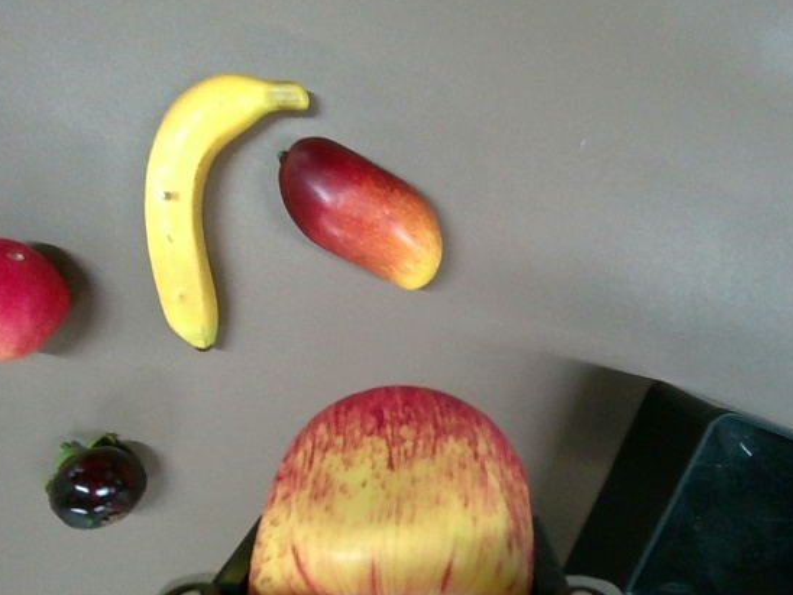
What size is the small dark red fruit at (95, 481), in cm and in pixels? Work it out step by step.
Actual size ≈ 5.8 cm
Opposite edges: (88, 445), (105, 525)
Apparent size = √((105 − 88)² + (525 − 445)²) = 82 px
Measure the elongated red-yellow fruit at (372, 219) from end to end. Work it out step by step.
Actual size ≈ 11.6 cm
Opposite edges: (281, 166), (441, 259)
Apparent size = √((441 − 281)² + (259 − 166)²) = 185 px
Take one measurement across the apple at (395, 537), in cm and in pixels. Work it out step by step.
Actual size ≈ 5.9 cm
Opposite edges: (256, 537), (531, 537)
Apparent size = 531 − 256 = 275 px
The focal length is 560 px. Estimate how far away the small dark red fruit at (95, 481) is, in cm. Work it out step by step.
Distance = focal length × actual size / apparent size = 560 × 5.8 / 82 = 39.6 cm
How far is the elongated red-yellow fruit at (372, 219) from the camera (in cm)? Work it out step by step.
Distance = focal length × actual size / apparent size = 560 × 11.6 / 185 = 35.1 cm
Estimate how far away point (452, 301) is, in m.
0.41
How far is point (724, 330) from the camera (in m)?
0.43
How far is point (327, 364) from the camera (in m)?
0.42
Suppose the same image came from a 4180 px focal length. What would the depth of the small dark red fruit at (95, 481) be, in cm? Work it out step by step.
Distance = focal length × actual size / apparent size = 4180 × 5.8 / 82 = 295.7 cm
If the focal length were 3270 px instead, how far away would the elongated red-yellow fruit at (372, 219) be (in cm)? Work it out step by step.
Distance = focal length × actual size / apparent size = 3270 × 11.6 / 185 = 205.0 cm
